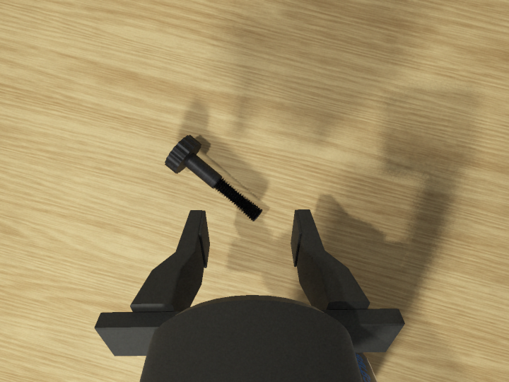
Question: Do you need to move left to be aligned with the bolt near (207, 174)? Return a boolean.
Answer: true

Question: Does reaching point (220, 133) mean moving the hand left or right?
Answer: left

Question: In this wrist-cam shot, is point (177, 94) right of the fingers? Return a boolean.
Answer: false

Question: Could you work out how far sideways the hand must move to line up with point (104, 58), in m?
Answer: left: 0.092 m

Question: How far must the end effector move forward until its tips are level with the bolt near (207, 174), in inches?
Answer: 1.6 in

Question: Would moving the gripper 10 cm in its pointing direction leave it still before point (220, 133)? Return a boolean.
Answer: false

